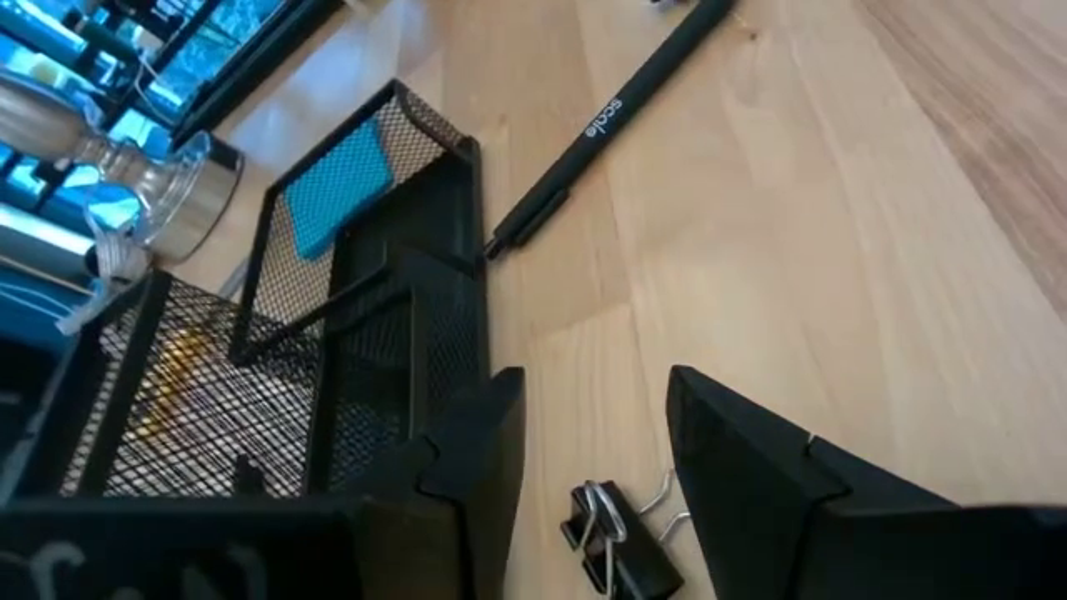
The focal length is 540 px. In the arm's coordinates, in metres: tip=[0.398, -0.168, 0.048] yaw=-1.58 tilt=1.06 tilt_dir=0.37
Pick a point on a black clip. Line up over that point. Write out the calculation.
Black clip: pixel (616, 532)
Where the gripper would land: (684, 467)
Gap right in the picture ≈ -0.021 m
Gap up in the picture ≈ -0.015 m
Picture right, in the arm's axes = (cos(yaw), sin(yaw)) = (cos(-1.58), sin(-1.58)) = (-0.009, -1.000)
Picture up, in the arm's axes = (-sin(yaw), cos(yaw)) = (1.000, -0.009)
Move = gap right × picture right + gap up × picture up = -0.021 × (-0.009, -1.000) + (-0.015) × (1.000, -0.009) = (-0.015, 0.021) m
New position = tip + move = (0.398, -0.168) + (-0.015, 0.021) = (0.383, -0.147) m
Length of the move = √((-0.015)² + 0.021²) = 0.026 m
Lined up already (within 0.02 m)? 0.026 ≥ 0.02, so no
